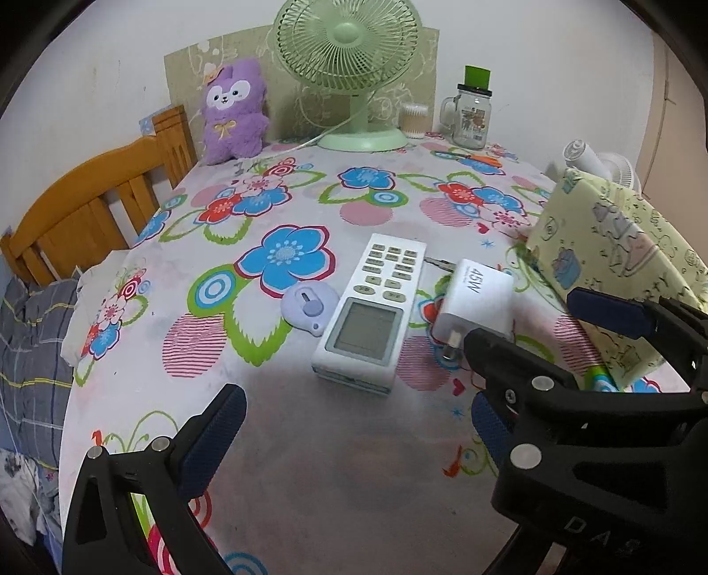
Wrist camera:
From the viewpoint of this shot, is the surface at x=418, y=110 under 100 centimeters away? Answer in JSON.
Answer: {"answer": true}
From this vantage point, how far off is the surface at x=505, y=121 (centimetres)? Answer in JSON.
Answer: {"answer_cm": 52.6}
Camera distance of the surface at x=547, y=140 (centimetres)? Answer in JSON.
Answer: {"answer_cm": 56.2}
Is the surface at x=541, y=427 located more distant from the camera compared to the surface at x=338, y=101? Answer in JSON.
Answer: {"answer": false}
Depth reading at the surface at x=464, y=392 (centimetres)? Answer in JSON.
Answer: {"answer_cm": 14.3}
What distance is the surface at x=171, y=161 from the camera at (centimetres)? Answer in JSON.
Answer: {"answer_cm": 42.5}
